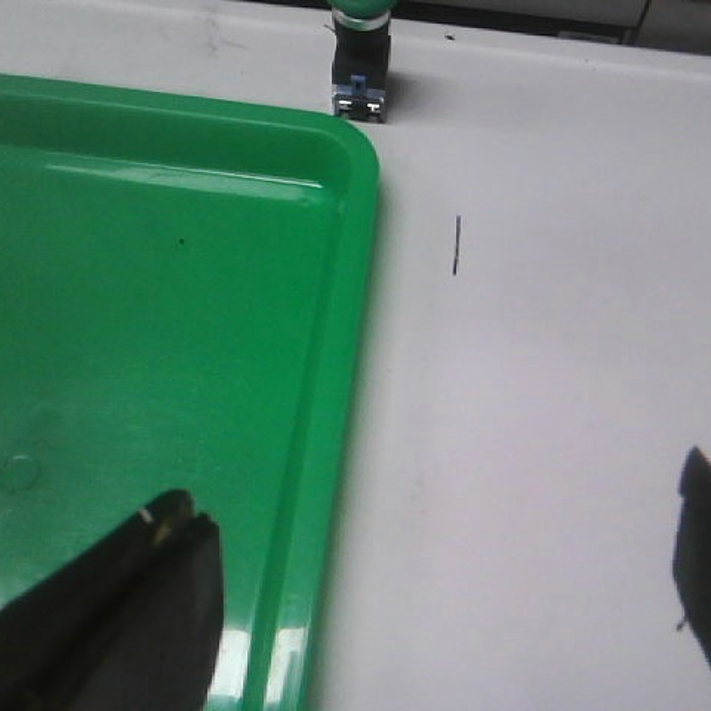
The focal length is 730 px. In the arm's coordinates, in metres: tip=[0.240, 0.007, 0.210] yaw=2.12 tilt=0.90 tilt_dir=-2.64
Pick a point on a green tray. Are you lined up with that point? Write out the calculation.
Green tray: pixel (163, 251)
Where the gripper would land, going straight down: (417, 679)
Gap right in the picture ≈ -0.125 m
Gap up in the picture ≈ 0.191 m
Picture right, in the arm's axes = (cos(yaw), sin(yaw)) = (cos(2.12), sin(2.12)) = (-0.522, 0.853)
Picture up, in the arm's axes = (-sin(yaw), cos(yaw)) = (-0.853, -0.522)
Move = gap right × picture right + gap up × picture up = -0.125 × (-0.522, 0.853) + 0.191 × (-0.853, -0.522) = (-0.098, -0.206) m
Target = tip + move = (0.240, 0.007) + (-0.098, -0.206) = (0.142, -0.199) m
Distance to move = √((-0.098)² + (-0.206)²) = 0.228 m
Lined up (within 0.02 m)? 0.228 ≥ 0.02, so no
